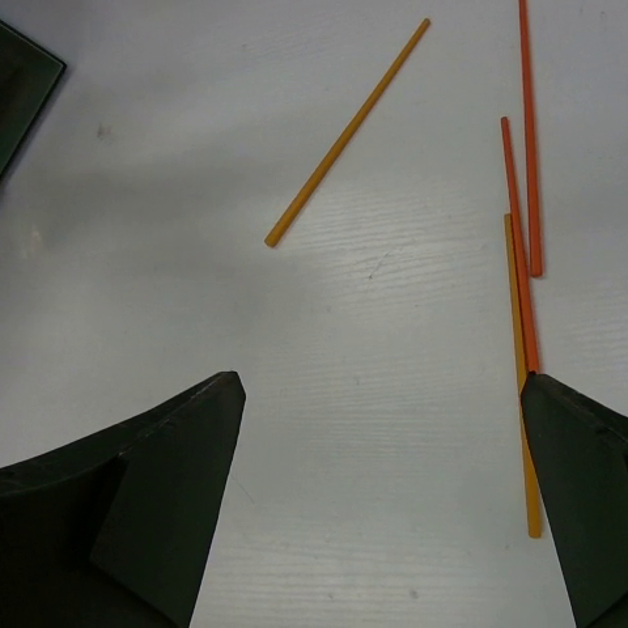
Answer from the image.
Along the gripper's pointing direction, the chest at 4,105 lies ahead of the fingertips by 31 centimetres.
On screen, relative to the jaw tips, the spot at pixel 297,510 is lower.
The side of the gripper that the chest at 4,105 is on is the left.
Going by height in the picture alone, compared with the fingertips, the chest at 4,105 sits higher.
